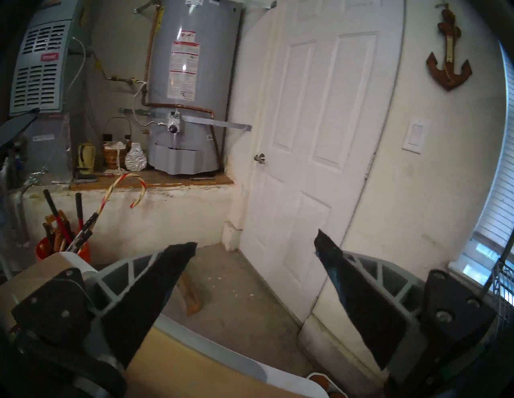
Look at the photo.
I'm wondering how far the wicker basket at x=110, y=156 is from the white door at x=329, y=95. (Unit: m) 1.483m
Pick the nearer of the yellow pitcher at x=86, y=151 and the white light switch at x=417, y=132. The white light switch
